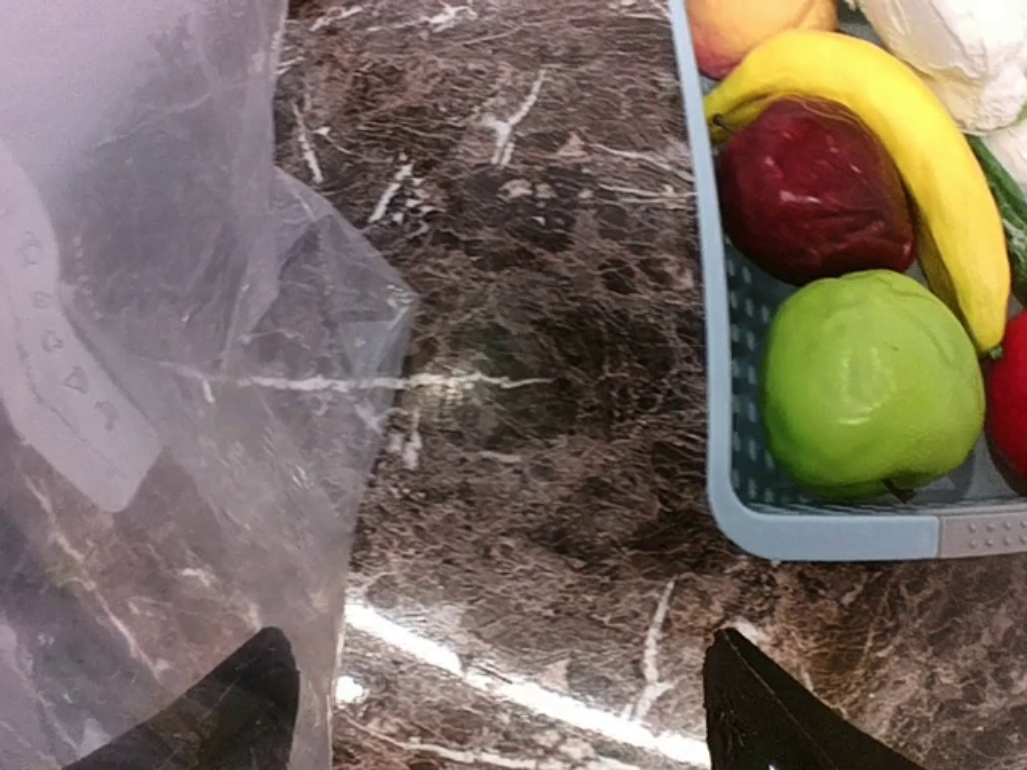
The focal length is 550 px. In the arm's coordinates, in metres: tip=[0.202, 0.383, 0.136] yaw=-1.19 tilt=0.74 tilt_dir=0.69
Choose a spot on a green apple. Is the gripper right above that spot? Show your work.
Green apple: at (872, 385)
Going straight down, the gripper lands at: (584, 590)
Gap right in the picture ≈ 0.095 m
Gap up in the picture ≈ 0.059 m
Picture right, in the arm's axes = (cos(yaw), sin(yaw)) = (cos(-1.19), sin(-1.19)) = (0.372, -0.928)
Picture up, in the arm's axes = (-sin(yaw), cos(yaw)) = (0.928, 0.372)
Move = gap right × picture right + gap up × picture up = 0.095 × (0.372, -0.928) + 0.059 × (0.928, 0.372) = (0.090, -0.066) m
Goal = tip + move = (0.202, 0.383) + (0.090, -0.066) = (0.292, 0.317) m
Length of the move = √(0.090² + (-0.066)²) = 0.112 m
Lined up (within 0.02 m)? 0.112 ≥ 0.02, so no
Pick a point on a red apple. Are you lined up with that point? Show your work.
Red apple: at (814, 204)
Going straight down, the gripper lands at: (584, 590)
Gap right in the picture ≈ 0.092 m
Gap up in the picture ≈ 0.123 m
Picture right, in the arm's axes = (cos(yaw), sin(yaw)) = (cos(-1.19), sin(-1.19)) = (0.372, -0.928)
Picture up, in the arm's axes = (-sin(yaw), cos(yaw)) = (0.928, 0.372)
Move = gap right × picture right + gap up × picture up = 0.092 × (0.372, -0.928) + 0.123 × (0.928, 0.372) = (0.148, -0.040) m
Goal = tip + move = (0.202, 0.383) + (0.148, -0.040) = (0.350, 0.343) m
Length of the move = √(0.148² + (-0.040)²) = 0.153 m
Lined up (within 0.02 m)? 0.153 ≥ 0.02, so no
